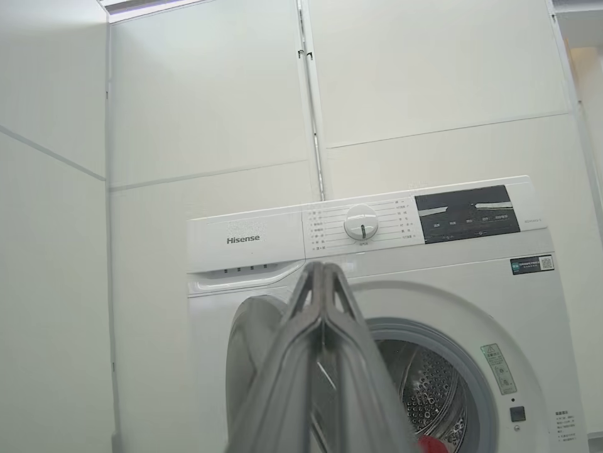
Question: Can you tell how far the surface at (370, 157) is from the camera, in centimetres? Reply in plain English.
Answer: The surface at (370, 157) is at a depth of 88.4 centimetres.

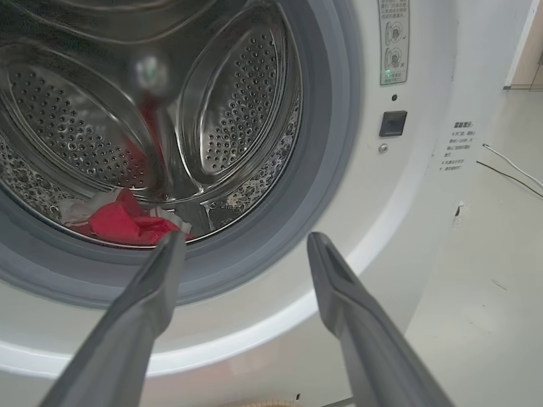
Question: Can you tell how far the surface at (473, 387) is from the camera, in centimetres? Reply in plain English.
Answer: The surface at (473, 387) is at a depth of 53.0 centimetres.

